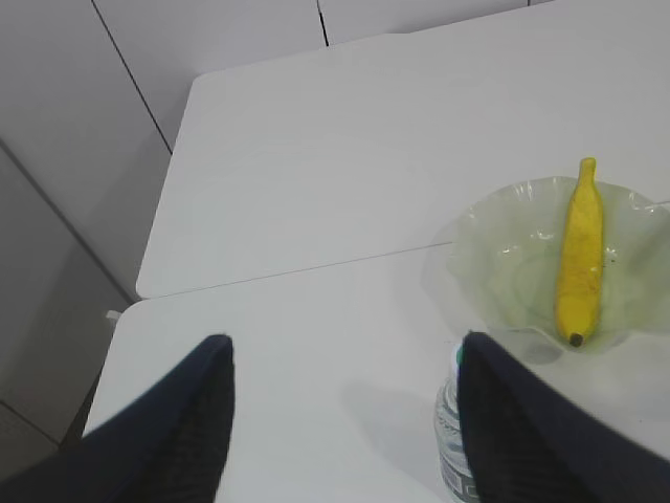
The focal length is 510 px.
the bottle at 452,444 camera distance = 0.33 m
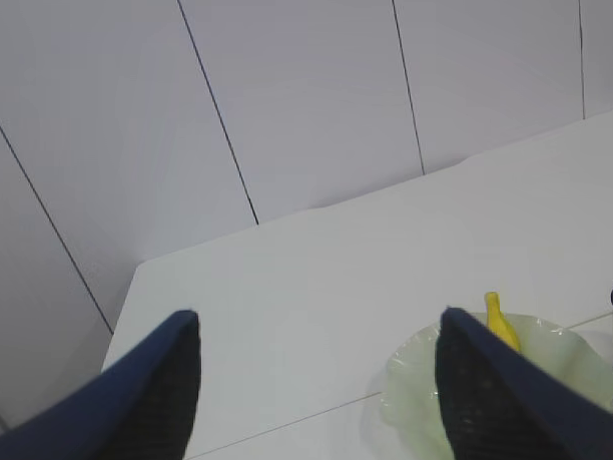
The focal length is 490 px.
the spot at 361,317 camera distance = 0.72 m
